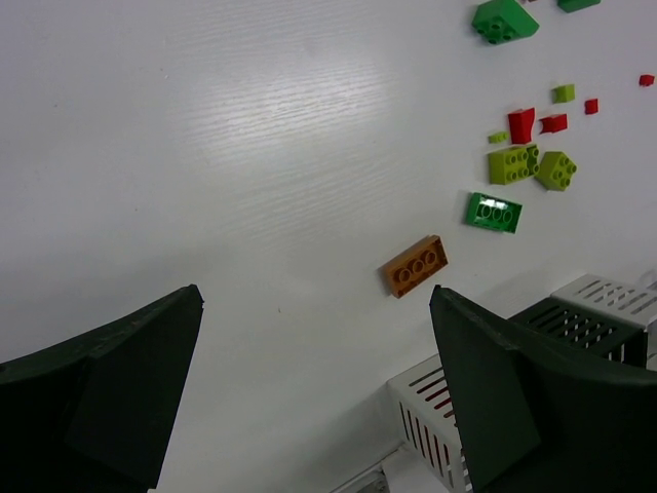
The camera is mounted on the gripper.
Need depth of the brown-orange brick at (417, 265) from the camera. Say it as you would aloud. Thirty-eight centimetres.
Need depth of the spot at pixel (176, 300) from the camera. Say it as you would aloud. Thirteen centimetres.
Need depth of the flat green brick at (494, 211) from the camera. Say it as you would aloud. Forty centimetres.
